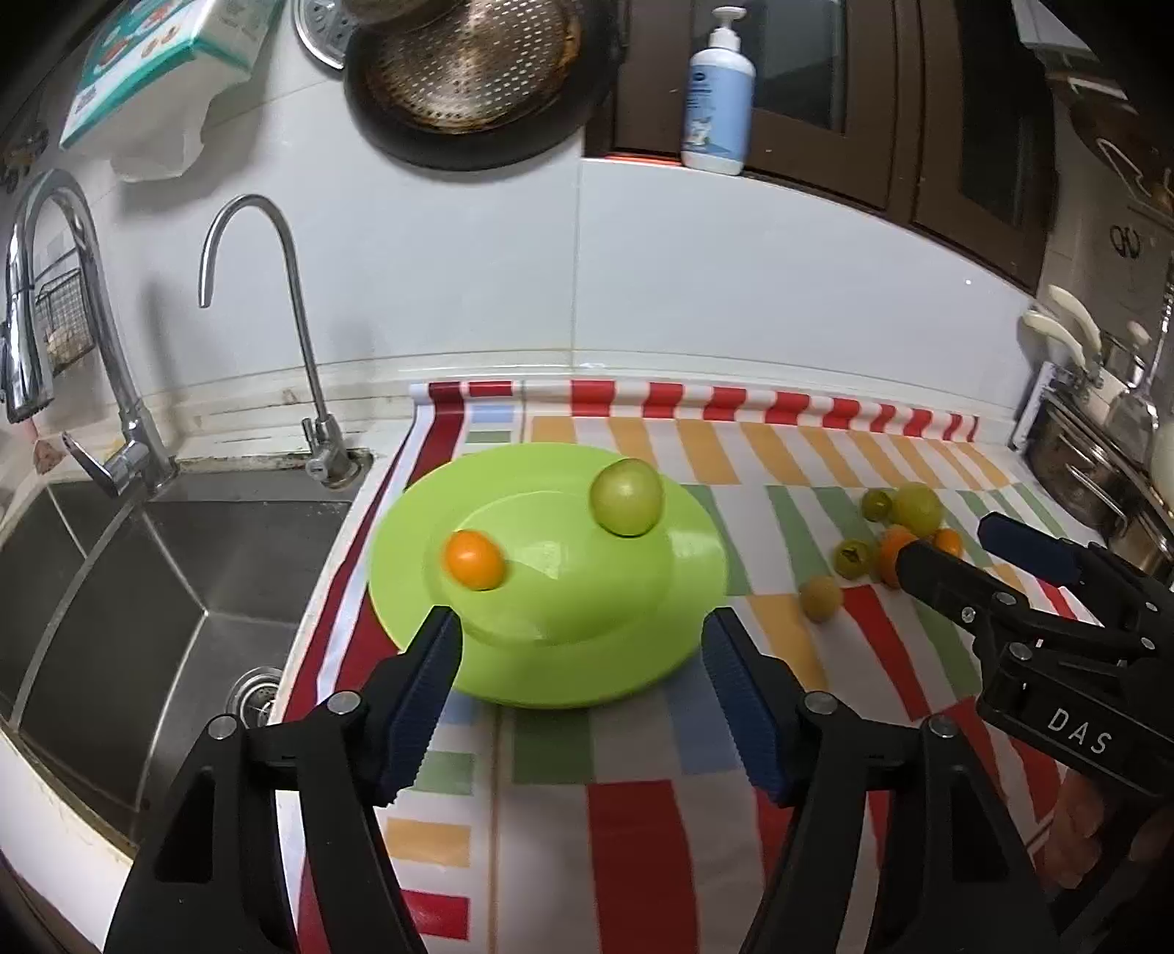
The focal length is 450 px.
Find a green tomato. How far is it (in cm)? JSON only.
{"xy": [625, 492], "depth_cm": 27.7}
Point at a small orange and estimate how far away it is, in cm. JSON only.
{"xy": [475, 561], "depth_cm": 24.7}
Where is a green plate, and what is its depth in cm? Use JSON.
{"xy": [593, 614], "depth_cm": 25.0}
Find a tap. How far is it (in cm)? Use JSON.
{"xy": [328, 465], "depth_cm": 33.9}
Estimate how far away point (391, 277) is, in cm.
35.5
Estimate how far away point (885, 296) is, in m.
0.376
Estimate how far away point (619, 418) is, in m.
0.436
